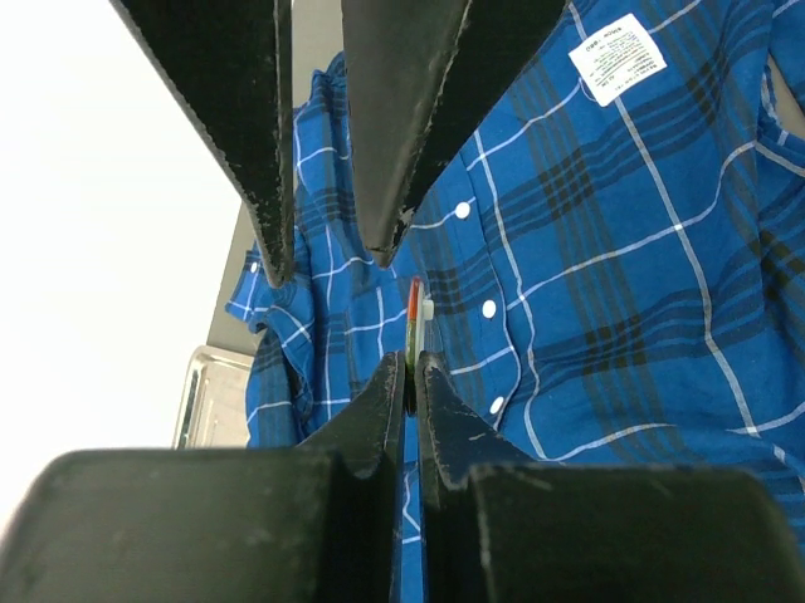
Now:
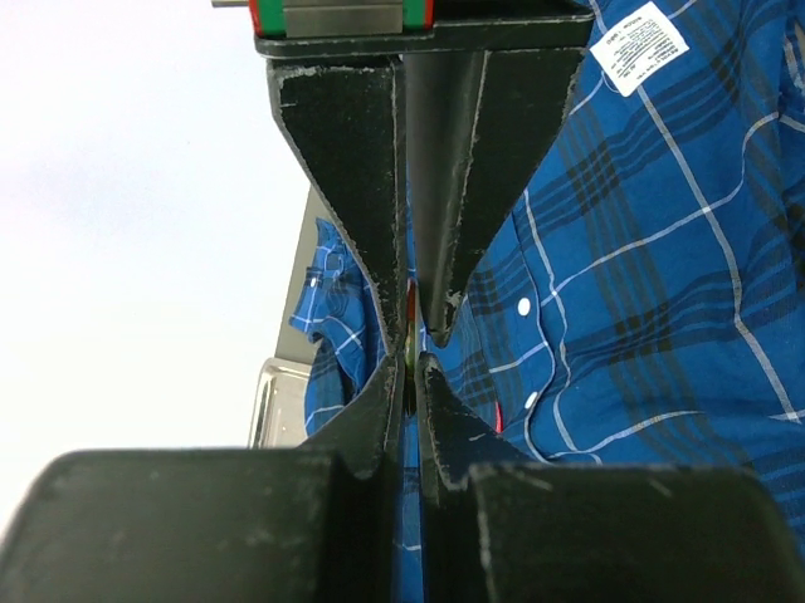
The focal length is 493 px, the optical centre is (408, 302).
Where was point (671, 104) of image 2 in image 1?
[647, 119]
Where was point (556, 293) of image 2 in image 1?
[524, 298]
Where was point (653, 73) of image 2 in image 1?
[631, 86]
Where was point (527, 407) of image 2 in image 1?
[493, 412]
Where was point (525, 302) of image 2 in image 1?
[490, 304]
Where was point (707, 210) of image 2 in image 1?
[679, 227]
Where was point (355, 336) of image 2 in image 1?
[304, 328]
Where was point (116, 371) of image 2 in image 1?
[20, 357]
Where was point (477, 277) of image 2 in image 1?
[441, 275]
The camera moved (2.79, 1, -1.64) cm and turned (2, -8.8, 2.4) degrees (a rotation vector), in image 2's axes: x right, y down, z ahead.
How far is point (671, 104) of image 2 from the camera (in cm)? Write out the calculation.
Same point in image 1: (647, 119)
Lens distortion: small
With the camera's turn undone = (647, 119) rotated by (-2, 8.8, -2.4) degrees = (736, 110)
Parallax in x = 736 - 671 = 65 px
Pixels from centre = 736 - 408 = 328 px
Depth = (focal length * move right - pixels from centre * move ahead) / parallax = (493 * 2.79 - 328 * (-1.64)) / 65 = (1375.47 - (-537.92)) / 65 = 1913.39 / 65 = 29.4 cm
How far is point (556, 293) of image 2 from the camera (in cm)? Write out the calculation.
Same point in image 1: (524, 298)
Lens distortion: small
With the camera's turn undone = (524, 298) rotated by (-2, 8.8, -2.4) degrees = (608, 309)
Parallax in x = 608 - 556 = 52 px
Pixels from centre = 608 - 408 = 200 px
Depth = (focal length * move right - pixels from centre * move ahead) / parallax = (493 * 2.79 - 200 * (-1.64)) / 52 = (1375.47 - (-328)) / 52 = 1703.47 / 52 = 32.8 cm
